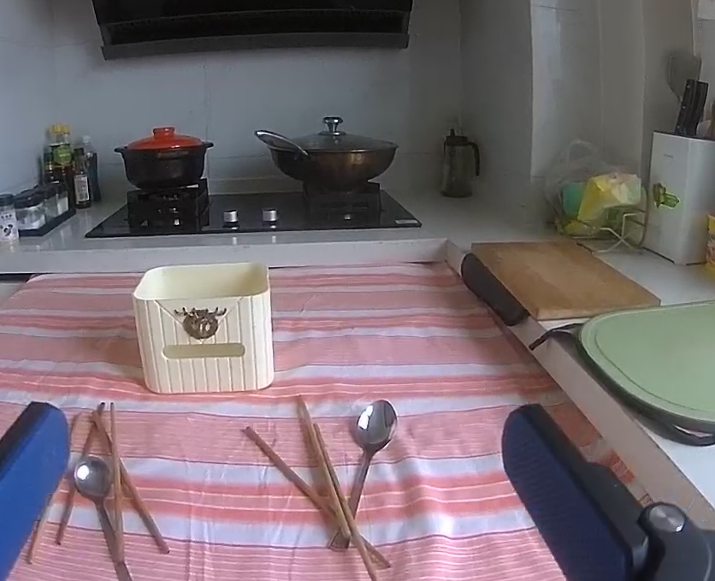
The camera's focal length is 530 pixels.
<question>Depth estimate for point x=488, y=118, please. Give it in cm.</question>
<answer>134.5 centimetres.</answer>
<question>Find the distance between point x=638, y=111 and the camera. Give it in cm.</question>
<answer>97.4 centimetres.</answer>
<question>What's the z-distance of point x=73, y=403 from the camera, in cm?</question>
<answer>56.1 centimetres.</answer>
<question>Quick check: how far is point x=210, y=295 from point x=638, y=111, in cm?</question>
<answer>94.2 centimetres.</answer>
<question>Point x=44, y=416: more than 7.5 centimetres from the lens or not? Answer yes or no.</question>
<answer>Yes.</answer>
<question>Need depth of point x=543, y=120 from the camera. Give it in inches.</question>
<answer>43.7 inches.</answer>
